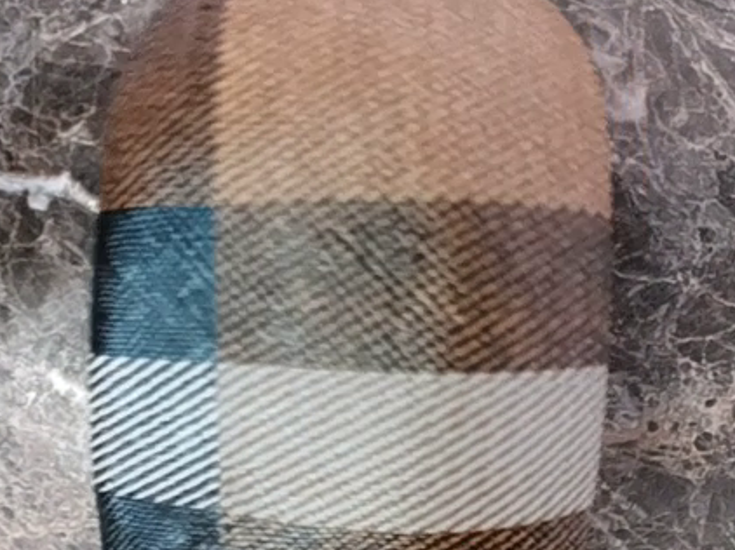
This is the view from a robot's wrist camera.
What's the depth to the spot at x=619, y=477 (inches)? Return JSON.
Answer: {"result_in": 4}
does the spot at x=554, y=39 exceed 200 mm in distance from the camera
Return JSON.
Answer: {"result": false}
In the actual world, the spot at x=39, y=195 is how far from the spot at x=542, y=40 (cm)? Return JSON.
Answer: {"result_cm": 9}
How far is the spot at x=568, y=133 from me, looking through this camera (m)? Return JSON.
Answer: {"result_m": 0.06}
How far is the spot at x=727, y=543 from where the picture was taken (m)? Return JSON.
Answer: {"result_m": 0.10}
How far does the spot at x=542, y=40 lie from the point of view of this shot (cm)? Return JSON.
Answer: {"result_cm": 6}
